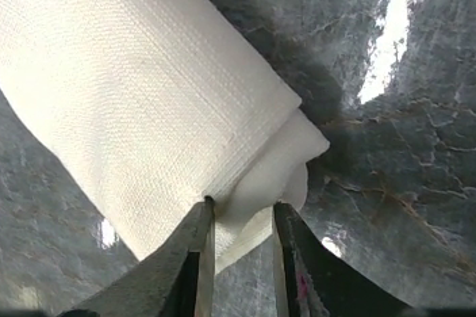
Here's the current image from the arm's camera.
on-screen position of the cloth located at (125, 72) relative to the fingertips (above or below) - Above.
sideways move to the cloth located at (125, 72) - Left: 1.2 inches.
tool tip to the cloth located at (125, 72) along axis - 0.9 inches.
